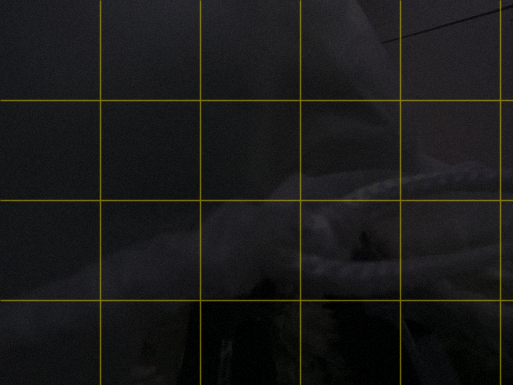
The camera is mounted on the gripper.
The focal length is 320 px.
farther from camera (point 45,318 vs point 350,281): Point 45,318.
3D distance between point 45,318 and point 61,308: 0.6 centimetres.
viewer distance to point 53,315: 11.0 centimetres.
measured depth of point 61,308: 11.0 centimetres.
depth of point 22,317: 11.0 centimetres.
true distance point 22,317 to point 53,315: 1.1 centimetres.
